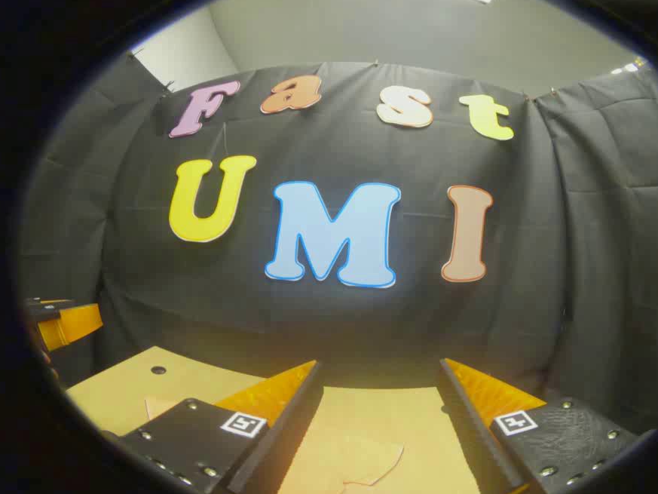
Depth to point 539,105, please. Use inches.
9.9 inches
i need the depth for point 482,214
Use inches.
14.5 inches
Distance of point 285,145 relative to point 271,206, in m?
0.137 metres
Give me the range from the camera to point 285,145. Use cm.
41.4 centimetres
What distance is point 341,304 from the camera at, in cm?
46.4 centimetres
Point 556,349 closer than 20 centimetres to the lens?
no
